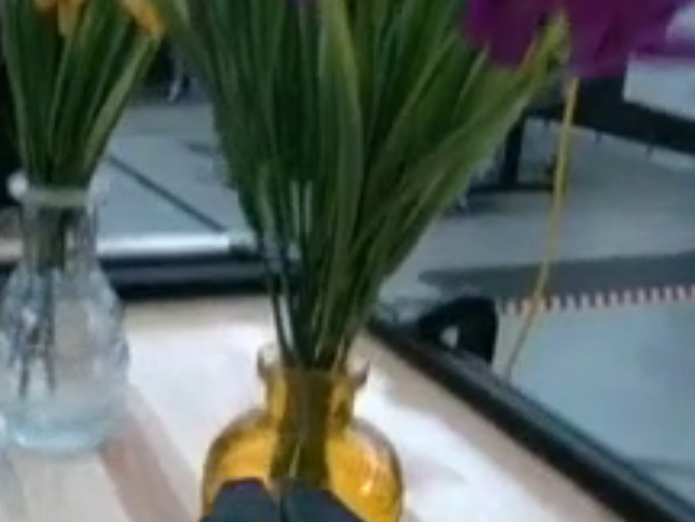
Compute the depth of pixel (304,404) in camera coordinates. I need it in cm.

approximately 31.0 cm

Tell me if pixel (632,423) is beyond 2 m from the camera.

yes

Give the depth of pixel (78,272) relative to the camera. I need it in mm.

approximately 512 mm

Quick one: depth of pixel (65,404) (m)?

approximately 0.513 m

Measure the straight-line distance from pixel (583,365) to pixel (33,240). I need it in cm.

approximately 280.5 cm

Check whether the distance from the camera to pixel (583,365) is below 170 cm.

no

